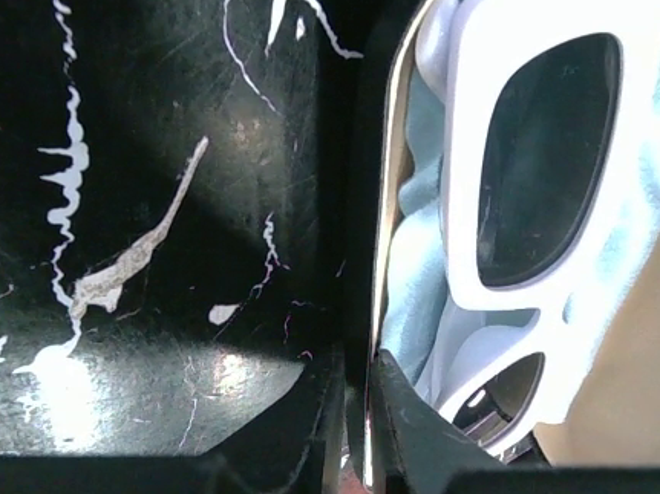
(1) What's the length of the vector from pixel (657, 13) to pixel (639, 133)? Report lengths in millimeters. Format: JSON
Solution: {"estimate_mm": 22}
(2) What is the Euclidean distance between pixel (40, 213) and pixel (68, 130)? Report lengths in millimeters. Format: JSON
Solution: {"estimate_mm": 13}
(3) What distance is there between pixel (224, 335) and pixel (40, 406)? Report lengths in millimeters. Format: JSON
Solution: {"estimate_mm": 35}
